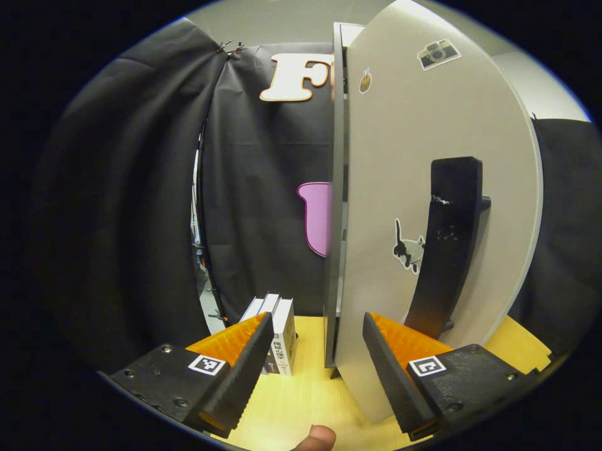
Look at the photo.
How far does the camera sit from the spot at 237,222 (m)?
~0.637 meters.
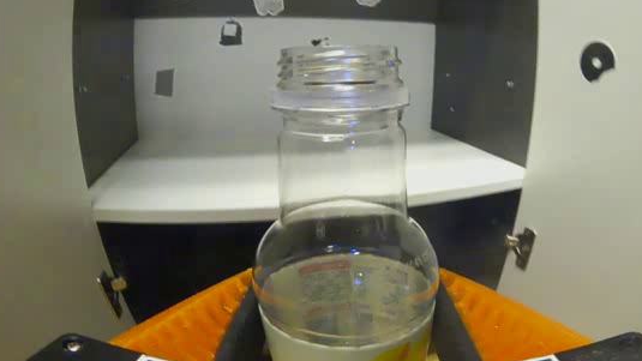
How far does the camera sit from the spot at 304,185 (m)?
~0.104 meters.
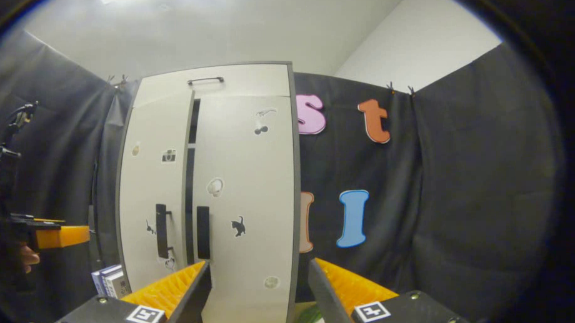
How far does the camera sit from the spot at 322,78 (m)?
~1.087 meters.
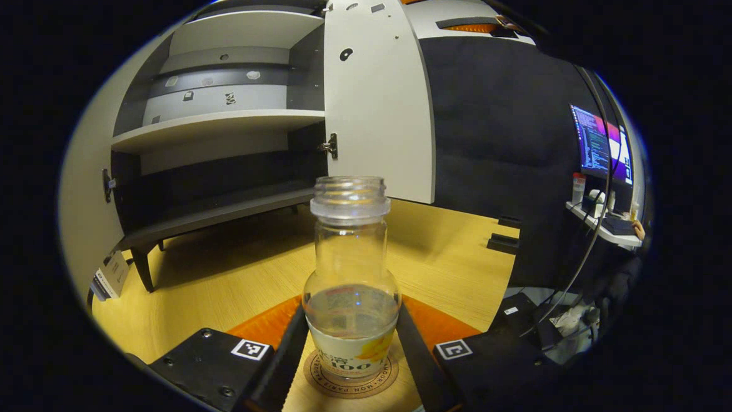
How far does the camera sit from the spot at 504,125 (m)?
~0.788 meters.
